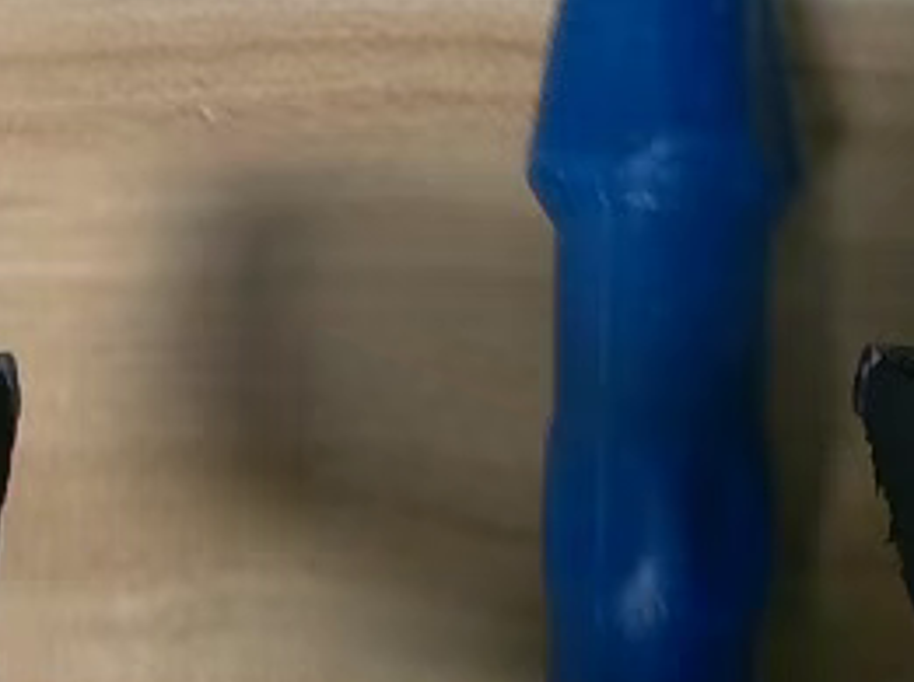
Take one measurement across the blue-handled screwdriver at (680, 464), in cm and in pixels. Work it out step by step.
True size ≈ 1.7 cm
Opposite edges: (547, 463), (771, 466)
Apparent size = √((771 - 547)² + (466 - 463)²) = 224 px
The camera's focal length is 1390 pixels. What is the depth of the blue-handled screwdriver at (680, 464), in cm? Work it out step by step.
Distance from the camera = focal length × true size / apparent size = 1390 × 1.7 / 224 = 10.5 cm
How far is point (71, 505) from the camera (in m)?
0.134
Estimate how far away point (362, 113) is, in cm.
13.7
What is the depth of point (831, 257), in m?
0.123
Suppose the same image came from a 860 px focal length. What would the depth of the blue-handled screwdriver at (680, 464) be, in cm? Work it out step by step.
Distance from the camera = focal length × true size / apparent size = 860 × 1.7 / 224 = 6.5 cm
